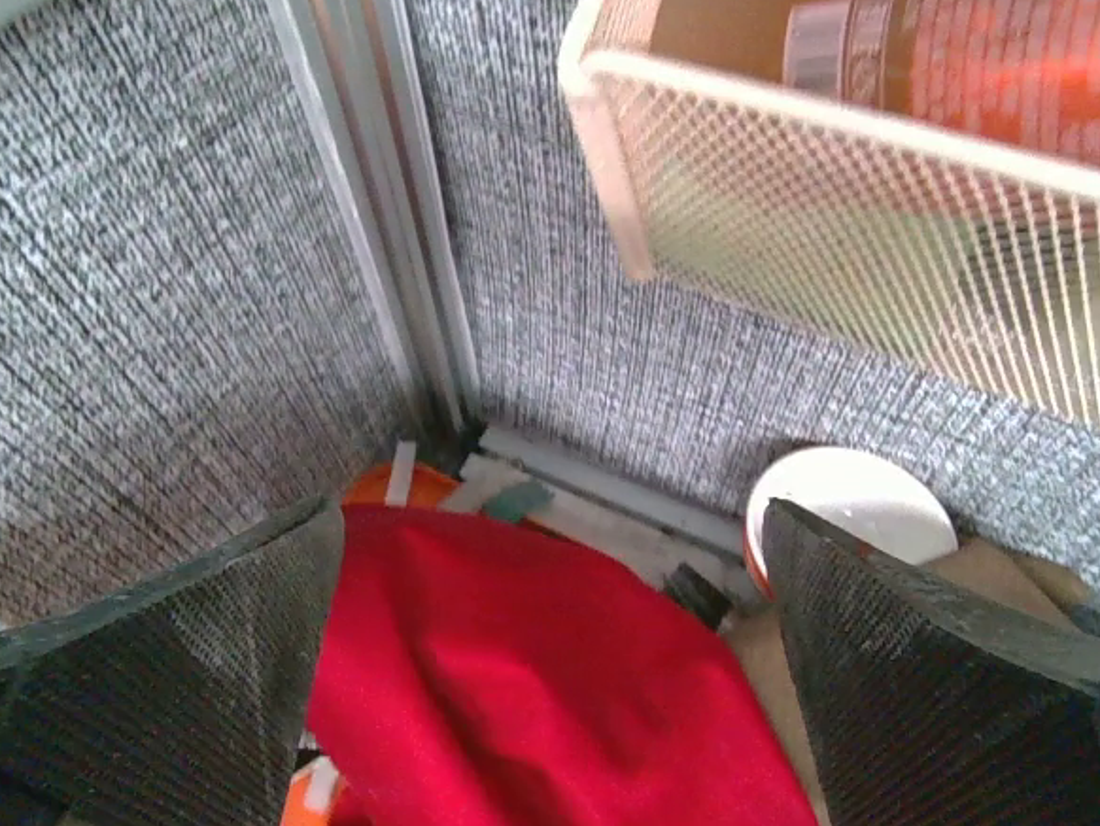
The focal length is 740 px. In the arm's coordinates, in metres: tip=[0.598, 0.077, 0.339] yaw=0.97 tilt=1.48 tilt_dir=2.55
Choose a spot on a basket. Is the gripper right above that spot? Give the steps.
Basket: pixel (996, 265)
Spot straight below the gripper: (556, 747)
Gap right in the picture ≈ 0.080 m
Gap up in the picture ≈ 0.020 m
Picture right, in the arm's axes = (cos(yaw), sin(yaw)) = (cos(0.97), sin(0.97)) = (0.565, 0.825)
Picture up, in the arm's axes = (-sin(yaw), cos(yaw)) = (-0.825, 0.565)
Move = gap right × picture right + gap up × picture up = 0.080 × (0.565, 0.825) + 0.020 × (-0.825, 0.565) = (0.029, 0.077) m
Target = tip + move = (0.598, 0.077) + (0.029, 0.077) = (0.627, 0.154) m
Length of the move = √(0.029² + 0.077²) = 0.082 m
Lined up (within 0.02 m)? 0.082 ≥ 0.02, so no
